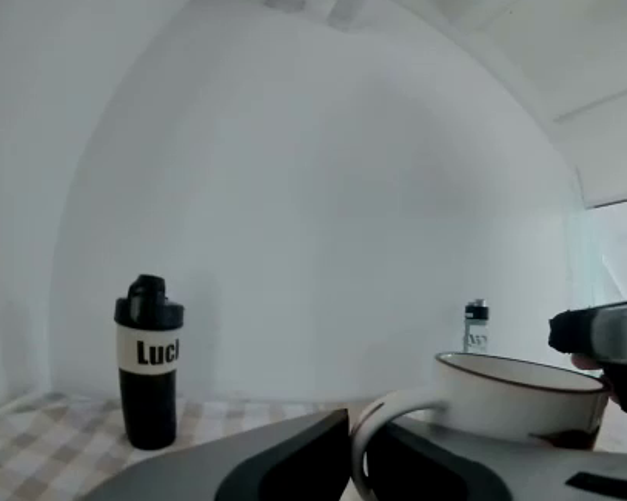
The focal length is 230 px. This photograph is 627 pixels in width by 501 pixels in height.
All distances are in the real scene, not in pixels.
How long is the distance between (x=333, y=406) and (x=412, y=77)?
1.068 metres

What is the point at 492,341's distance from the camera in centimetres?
60.8

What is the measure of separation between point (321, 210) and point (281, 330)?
0.275 m

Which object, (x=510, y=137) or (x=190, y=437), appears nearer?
(x=190, y=437)

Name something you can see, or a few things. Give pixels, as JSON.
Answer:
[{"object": "cup", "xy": [524, 403]}]

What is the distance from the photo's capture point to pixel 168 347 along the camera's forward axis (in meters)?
0.260

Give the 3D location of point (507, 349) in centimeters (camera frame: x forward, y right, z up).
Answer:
(62.7, 72.2, -35.5)

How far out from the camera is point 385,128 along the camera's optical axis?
2.083 feet

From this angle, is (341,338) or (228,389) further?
(341,338)

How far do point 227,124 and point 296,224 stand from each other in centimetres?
28.4

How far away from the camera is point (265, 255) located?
18.87 inches

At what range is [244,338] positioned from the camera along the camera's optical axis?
1.426ft

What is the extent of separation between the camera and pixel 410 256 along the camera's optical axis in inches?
22.57

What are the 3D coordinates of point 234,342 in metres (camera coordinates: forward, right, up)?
(0.428, -0.158, -0.174)

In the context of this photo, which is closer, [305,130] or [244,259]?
[244,259]

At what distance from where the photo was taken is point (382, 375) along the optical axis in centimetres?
48.7

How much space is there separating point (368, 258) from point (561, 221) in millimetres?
1488

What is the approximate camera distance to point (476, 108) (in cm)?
83.9
